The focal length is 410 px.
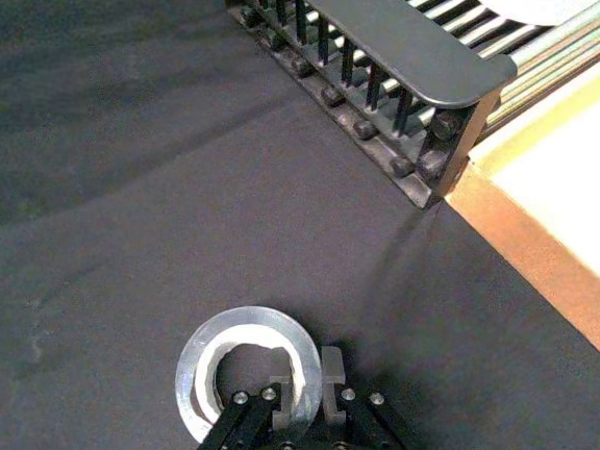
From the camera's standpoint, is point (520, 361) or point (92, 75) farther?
point (92, 75)

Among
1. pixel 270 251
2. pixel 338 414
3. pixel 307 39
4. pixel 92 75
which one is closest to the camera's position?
pixel 338 414

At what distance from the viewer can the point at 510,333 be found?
189mm

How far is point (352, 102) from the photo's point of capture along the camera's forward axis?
23.8 centimetres

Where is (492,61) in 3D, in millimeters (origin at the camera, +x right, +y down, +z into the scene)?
(74, -63, 160)

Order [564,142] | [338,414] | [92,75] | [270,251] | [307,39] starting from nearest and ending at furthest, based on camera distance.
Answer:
1. [338,414]
2. [270,251]
3. [564,142]
4. [307,39]
5. [92,75]

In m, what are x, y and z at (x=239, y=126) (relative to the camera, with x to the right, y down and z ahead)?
(-0.038, -0.062, 0.257)

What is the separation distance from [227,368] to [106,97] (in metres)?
0.20

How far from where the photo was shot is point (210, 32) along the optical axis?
302 millimetres

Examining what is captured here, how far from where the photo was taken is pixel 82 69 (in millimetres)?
293

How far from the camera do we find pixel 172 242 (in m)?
0.22

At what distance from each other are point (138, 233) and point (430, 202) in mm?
159

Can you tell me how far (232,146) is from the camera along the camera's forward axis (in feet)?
0.82

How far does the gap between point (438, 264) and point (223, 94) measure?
0.17 meters

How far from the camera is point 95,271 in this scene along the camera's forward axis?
216 mm

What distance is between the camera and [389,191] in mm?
229

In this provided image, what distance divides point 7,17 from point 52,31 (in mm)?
49

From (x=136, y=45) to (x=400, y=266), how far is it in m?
0.25

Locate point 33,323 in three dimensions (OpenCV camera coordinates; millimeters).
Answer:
(-137, 51, 204)

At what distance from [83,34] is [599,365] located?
0.39m

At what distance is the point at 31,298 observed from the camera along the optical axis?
21.1cm

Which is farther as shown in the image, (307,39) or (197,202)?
(307,39)

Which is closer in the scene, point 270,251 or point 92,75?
point 270,251
